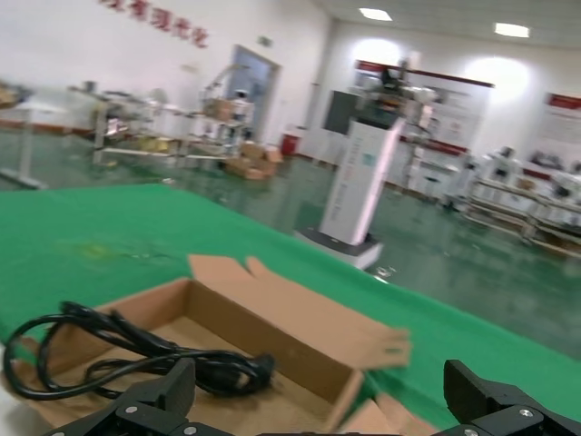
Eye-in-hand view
Question: For the surface at (114, 199) and the surface at (382, 176), which is farther from the camera?
Answer: The surface at (382, 176).

Question: I want to know how far the surface at (146, 122) is from the camera. Roughly is fine.
Answer: 4.48m.

Question: Which object, the surface at (566, 280) or the surface at (150, 282), has more distance to the camera?
Answer: The surface at (566, 280).

Question: Using depth, how far is the surface at (114, 199) from the surface at (146, 122)? Roughly is fine.
Answer: 4.13m.

Question: how far away is the surface at (66, 262) from the camera in this shot
Roughly is fine.
Answer: 0.51m.

Question: Find the distance between the surface at (346, 264) and the camera. Roughly is fine.
Answer: 0.77m.

Question: What's the as-the-crow-flies distance from the surface at (566, 280) to the surface at (150, 282)? Roughly is fine.
Answer: 4.85m.

